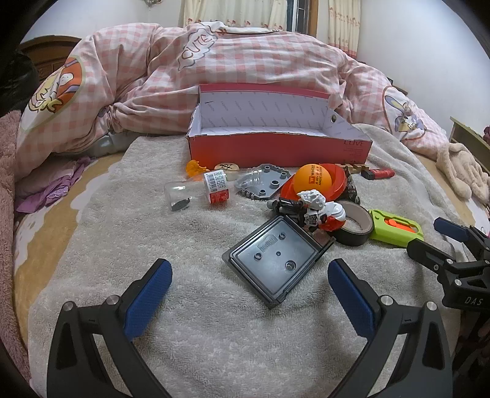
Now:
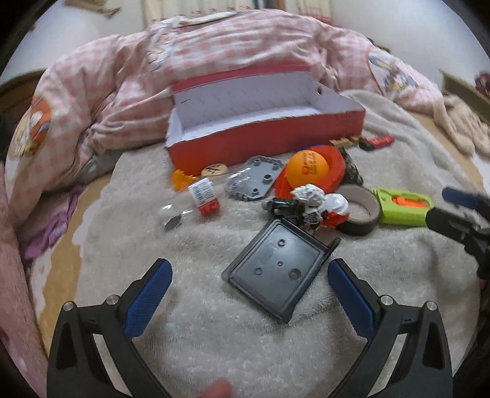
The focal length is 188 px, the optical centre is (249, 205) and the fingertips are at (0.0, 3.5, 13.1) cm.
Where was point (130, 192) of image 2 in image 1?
[141, 171]
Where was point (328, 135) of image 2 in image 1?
[335, 158]
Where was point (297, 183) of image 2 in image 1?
[302, 189]
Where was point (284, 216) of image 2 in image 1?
[287, 215]
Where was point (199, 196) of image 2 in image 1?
[212, 184]
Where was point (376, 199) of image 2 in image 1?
[370, 217]
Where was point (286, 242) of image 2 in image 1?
[286, 236]
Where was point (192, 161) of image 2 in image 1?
[207, 155]
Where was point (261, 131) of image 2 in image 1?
[276, 142]
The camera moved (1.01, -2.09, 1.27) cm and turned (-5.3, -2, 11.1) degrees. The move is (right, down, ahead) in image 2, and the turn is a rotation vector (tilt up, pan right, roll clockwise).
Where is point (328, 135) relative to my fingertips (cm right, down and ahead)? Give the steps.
Same point in image 1: (335, 158)
Lens distortion: too large to triangulate
Depth by eye ~ 22.7 cm
Right of the camera ~ 10.8 cm
Down from the camera ~ -9.5 cm
Offset = (right, down, depth) - fingertips = (10.8, -9.5, 22.7) - (0.0, 3.5, 13.1) = (10.8, -13.0, 9.6) cm
Would the fingertips close on that exact spot? no
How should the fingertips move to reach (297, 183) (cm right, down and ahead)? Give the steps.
Same point in image 1: (302, 189)
Lens distortion: small
Without the rotation = (302, 189) rotated by (5.3, 2, -11.1) degrees = (304, 160)
Disparity in y = 160 - 183 = -23 px
Pixels from centre = 160 - 205 = -45 px
Depth = (focal length * move down - pixels from centre * move ahead) / disparity = (188 * (-2.09) - (-45) * 1.27) / (-23) = (-392.92 - (-57.15)) / (-23) = -335.77 / (-23) = 14.6 cm
Right of the camera = (x - centre x) * depth / focal length = (297 - 249) * 14.6 / 188 = 3.7 cm
Down from the camera = (y - centre y) * depth / focal length = (183 - 205) * 14.6 / 188 = -1.7 cm
Offset = (right, down, depth) - fingertips = (3.7, -1.7, 14.6) - (0.0, 3.5, 13.1) = (3.7, -5.2, 1.5) cm
Would the fingertips close on that exact spot? no
